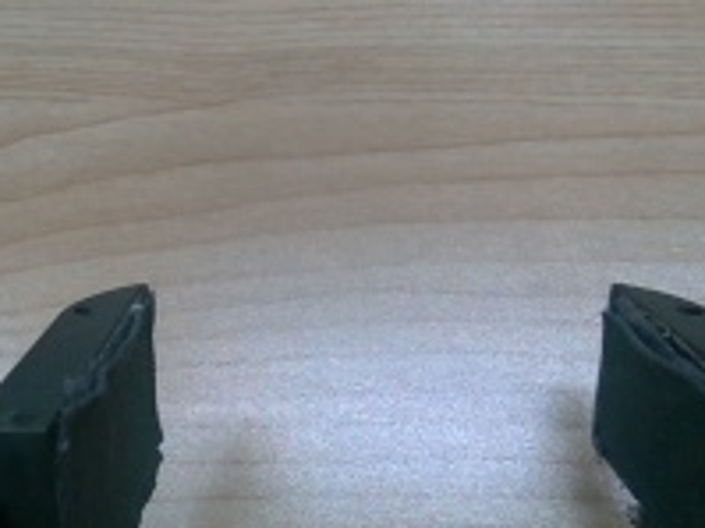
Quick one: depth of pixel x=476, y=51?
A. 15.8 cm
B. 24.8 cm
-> A
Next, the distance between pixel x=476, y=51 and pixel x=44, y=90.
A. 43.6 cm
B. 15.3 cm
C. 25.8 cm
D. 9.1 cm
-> D
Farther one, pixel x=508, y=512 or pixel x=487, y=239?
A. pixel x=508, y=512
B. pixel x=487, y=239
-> B
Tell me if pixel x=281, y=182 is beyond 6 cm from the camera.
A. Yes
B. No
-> A
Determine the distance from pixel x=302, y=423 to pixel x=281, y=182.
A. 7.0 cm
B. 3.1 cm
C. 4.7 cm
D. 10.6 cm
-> C
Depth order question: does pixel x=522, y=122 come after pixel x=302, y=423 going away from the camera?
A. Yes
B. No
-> A
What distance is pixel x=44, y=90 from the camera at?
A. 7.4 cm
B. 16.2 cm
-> B
